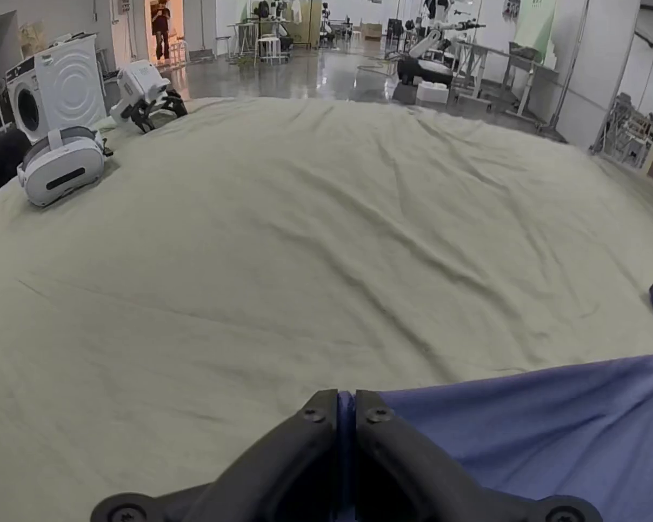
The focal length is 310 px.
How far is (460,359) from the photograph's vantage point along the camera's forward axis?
22.3 cm

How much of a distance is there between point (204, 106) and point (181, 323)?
2.375 ft

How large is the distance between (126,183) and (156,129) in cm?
28.4

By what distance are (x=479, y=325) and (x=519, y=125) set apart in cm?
345.8

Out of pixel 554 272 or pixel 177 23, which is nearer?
pixel 554 272

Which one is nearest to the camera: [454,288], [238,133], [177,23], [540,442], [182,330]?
[540,442]

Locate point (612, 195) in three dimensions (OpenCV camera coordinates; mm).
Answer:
(677, -158, 505)

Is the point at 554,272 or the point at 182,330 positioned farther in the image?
the point at 554,272

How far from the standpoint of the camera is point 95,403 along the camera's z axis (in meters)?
0.18

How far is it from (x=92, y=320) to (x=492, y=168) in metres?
0.64

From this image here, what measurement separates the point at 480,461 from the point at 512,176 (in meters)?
0.52

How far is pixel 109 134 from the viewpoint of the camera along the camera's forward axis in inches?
24.45

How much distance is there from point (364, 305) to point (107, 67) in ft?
25.47

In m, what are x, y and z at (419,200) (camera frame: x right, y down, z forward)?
(0.125, -0.082, 0.395)

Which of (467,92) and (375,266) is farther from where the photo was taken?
(467,92)

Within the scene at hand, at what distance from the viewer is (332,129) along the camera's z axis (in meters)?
0.58

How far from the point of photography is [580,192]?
0.48 m

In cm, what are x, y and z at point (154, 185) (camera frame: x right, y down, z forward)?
(-25.8, -11.2, 40.6)

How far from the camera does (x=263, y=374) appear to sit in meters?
0.21

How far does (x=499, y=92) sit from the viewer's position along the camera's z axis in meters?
3.70

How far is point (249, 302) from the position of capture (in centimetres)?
25.8

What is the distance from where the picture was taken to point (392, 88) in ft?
10.70

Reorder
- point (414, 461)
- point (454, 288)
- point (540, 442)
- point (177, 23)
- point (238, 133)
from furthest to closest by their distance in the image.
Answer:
point (177, 23) → point (238, 133) → point (454, 288) → point (540, 442) → point (414, 461)
